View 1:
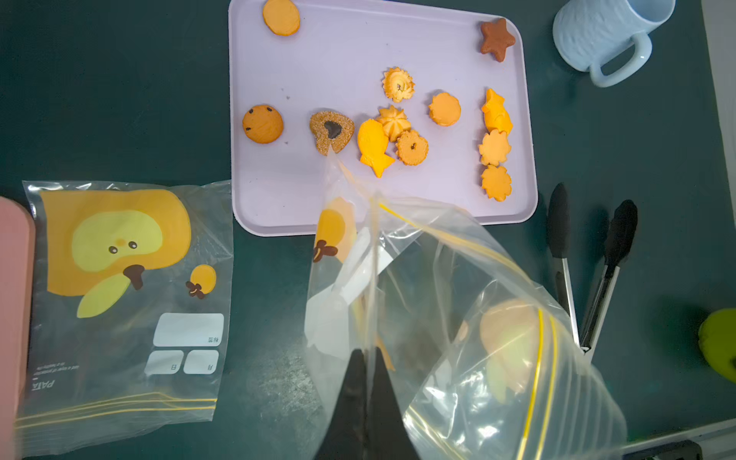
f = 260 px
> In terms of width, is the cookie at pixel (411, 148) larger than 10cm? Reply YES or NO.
NO
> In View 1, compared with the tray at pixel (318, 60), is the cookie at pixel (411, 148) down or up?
Down
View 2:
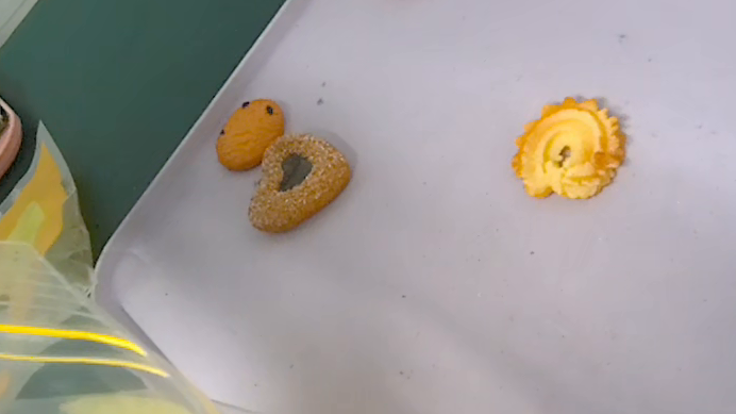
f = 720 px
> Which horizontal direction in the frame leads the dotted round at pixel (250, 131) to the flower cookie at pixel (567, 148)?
Right
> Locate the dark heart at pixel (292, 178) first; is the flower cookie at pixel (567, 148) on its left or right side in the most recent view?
Right
